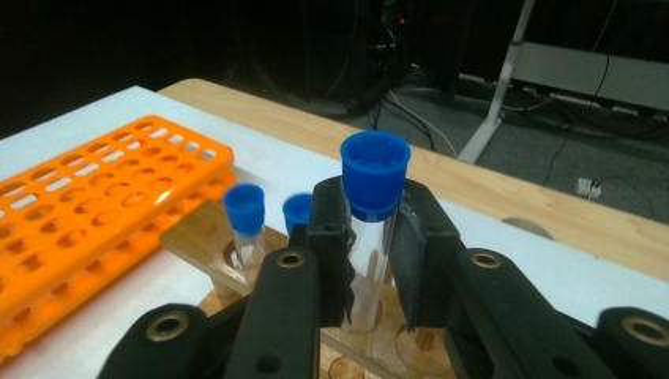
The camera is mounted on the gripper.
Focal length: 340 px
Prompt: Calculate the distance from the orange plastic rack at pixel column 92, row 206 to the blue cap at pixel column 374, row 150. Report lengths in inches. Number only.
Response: 10

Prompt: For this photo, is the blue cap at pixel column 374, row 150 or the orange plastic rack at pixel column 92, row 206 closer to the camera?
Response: blue cap

